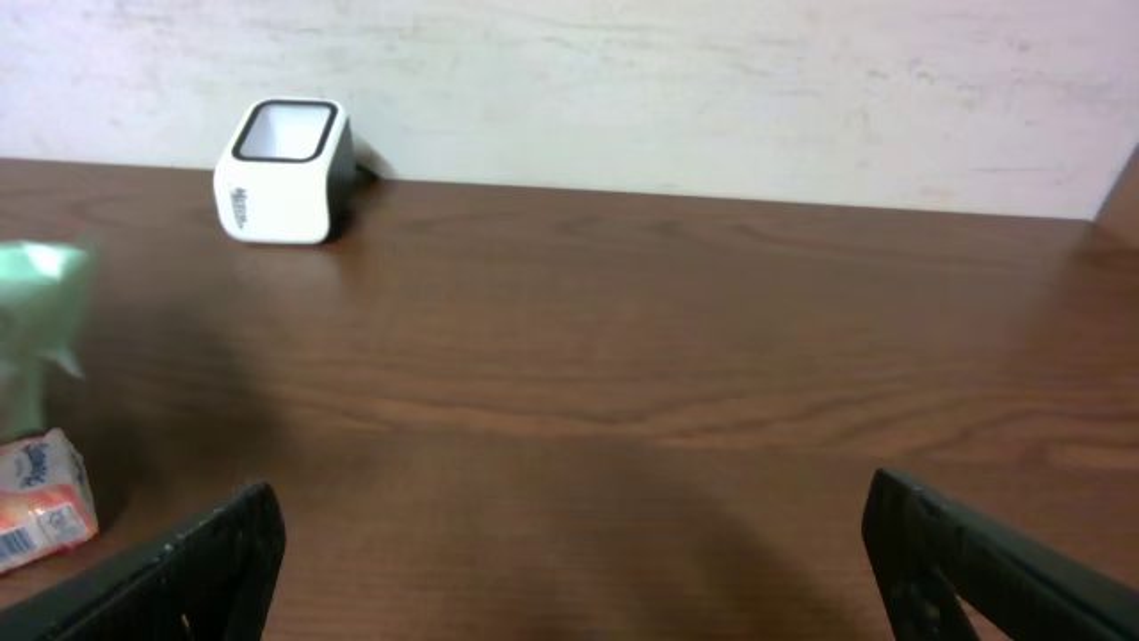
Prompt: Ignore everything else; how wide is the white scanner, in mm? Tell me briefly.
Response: Looks like 110 millimetres.

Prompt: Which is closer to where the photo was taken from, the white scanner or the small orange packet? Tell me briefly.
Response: The small orange packet, by the look of it.

